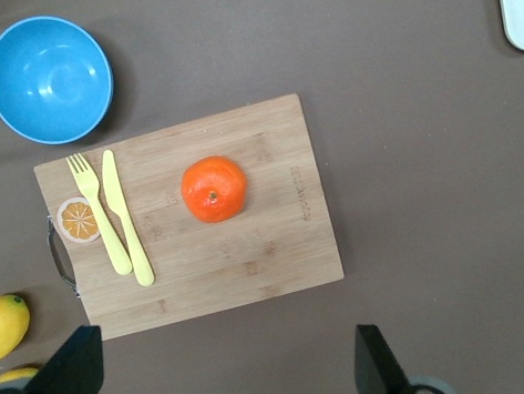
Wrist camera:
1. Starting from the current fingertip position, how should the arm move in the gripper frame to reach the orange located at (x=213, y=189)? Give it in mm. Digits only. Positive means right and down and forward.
[-38, -17, +308]
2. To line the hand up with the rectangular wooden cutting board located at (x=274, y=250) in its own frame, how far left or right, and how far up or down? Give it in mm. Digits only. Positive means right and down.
[+31, +67]
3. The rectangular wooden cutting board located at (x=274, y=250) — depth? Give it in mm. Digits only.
535
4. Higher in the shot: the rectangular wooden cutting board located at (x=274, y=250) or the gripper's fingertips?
the rectangular wooden cutting board located at (x=274, y=250)
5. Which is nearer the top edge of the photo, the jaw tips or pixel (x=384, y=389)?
the jaw tips
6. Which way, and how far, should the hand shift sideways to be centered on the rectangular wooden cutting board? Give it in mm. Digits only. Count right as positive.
+31
